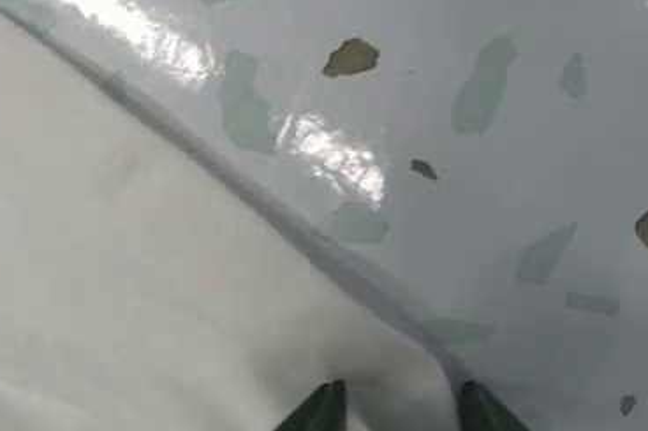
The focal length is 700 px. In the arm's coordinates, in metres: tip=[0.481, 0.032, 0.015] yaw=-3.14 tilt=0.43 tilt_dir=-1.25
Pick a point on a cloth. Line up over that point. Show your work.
Cloth: pixel (71, 324)
Going straight down, the gripper lands at: (404, 393)
Offset right in the image ≈ -0.079 m
Offset up in the image ≈ 0.009 m
Image right, in the arm's axes = (cos(yaw), sin(yaw)) = (cos(-3.14), sin(-3.14)) = (-1.000, -0.002)
Image up, in the arm's axes = (-sin(yaw), cos(yaw)) = (0.002, -1.000)
Move = offset right · image right + offset up · image up = -0.079 · (-1.000, -0.002) + 0.009 · (0.002, -1.000) = (0.079, -0.009) m
New position = tip + move = (0.481, 0.032) + (0.079, -0.009) = (0.560, 0.023) m
Length of the move = √(0.079² + (-0.009)²) = 0.080 m
Lined up before moving (within 0.02 m)? 0.080 ≥ 0.02, so no
